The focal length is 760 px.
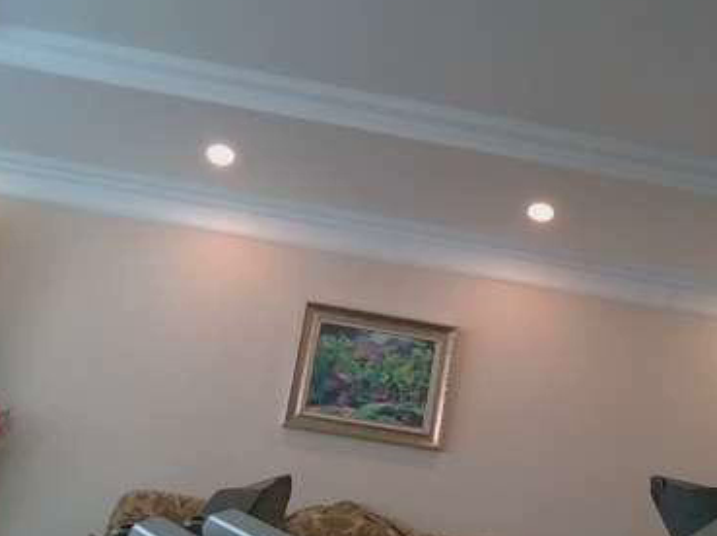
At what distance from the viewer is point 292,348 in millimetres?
4034

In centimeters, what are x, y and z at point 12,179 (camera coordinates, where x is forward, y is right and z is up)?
(427.0, -181.9, 46.1)

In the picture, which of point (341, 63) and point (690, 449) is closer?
point (341, 63)

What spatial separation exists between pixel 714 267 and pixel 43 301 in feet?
11.677

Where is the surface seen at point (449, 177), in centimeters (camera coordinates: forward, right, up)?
(358.8, 43.4, 41.9)

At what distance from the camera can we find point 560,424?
3.942m

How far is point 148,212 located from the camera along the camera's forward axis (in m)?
4.239

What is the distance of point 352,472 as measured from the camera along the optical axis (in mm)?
3844

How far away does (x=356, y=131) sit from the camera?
3.328 metres

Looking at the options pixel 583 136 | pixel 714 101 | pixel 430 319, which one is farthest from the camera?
pixel 430 319

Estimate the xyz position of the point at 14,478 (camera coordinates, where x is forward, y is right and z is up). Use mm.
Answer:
(3783, -1648, -1023)

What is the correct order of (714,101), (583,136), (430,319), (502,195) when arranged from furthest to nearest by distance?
(430,319), (502,195), (583,136), (714,101)

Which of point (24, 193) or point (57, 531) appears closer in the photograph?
point (57, 531)

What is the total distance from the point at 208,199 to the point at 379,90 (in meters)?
1.415

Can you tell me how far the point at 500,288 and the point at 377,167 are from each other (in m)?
1.046

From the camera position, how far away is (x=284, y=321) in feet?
13.384

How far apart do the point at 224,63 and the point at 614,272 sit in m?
2.376

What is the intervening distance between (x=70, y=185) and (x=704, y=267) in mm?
3462

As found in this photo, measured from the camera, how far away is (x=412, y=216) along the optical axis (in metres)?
4.123

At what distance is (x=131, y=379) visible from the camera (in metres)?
3.958

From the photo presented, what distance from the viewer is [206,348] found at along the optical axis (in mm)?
4022

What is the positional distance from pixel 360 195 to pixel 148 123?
1066mm

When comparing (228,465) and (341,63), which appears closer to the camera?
(341,63)
